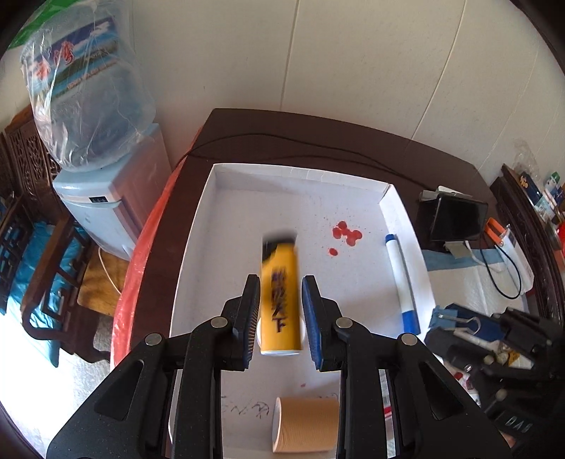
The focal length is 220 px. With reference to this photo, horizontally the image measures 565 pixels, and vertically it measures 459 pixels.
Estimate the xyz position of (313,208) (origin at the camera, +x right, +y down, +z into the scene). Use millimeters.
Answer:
(44, -29, 280)

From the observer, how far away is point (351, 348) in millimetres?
64

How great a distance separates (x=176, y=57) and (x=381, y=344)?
588 millimetres

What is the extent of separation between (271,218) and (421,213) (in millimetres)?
253

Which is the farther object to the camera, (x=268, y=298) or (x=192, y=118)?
(x=192, y=118)

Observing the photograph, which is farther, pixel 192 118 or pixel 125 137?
pixel 192 118

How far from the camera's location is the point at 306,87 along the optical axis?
428mm

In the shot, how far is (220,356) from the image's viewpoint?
2.55 inches

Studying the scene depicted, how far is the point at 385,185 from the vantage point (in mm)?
277

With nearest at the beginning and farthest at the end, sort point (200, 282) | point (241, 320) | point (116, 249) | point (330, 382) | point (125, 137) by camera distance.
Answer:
point (241, 320) < point (330, 382) < point (200, 282) < point (125, 137) < point (116, 249)

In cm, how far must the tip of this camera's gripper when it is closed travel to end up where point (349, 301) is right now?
11.8

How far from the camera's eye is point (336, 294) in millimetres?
216

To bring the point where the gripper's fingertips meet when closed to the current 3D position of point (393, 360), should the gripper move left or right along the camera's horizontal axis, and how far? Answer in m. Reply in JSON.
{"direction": "right", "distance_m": 0.041}

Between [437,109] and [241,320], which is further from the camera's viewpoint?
[437,109]

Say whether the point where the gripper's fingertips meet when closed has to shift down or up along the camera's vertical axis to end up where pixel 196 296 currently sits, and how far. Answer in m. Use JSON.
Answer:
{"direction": "down", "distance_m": 0.028}

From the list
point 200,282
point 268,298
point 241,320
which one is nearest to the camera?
point 241,320

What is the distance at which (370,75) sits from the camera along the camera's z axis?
1.246 feet

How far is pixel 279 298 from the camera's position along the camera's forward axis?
0.108 m

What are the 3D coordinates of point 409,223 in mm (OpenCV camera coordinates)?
(161, -10, 237)

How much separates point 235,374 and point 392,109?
0.621 metres

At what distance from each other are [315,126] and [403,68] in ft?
0.938

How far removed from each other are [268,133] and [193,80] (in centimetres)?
25.7

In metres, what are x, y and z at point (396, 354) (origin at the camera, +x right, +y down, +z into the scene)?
(0.042, 0.044, 0.061)

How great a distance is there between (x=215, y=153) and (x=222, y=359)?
0.321 m

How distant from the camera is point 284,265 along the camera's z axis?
4.58 inches

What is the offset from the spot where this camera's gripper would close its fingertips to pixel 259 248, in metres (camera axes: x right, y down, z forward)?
(-0.022, -0.015, 0.107)

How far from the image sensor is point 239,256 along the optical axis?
0.229 meters
